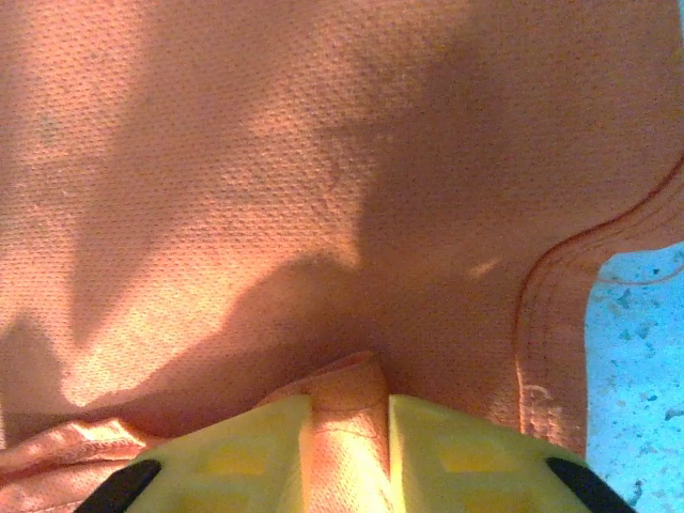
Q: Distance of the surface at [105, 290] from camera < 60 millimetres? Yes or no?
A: No
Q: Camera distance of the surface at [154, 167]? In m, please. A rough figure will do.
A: Around 0.09 metres
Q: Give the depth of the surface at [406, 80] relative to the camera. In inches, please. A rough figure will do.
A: Around 3 inches
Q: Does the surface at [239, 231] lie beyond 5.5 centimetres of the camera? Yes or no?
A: Yes
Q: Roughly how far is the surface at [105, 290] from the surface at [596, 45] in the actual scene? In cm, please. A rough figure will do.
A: Around 11 centimetres
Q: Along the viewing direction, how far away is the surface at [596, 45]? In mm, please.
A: Around 73 millimetres
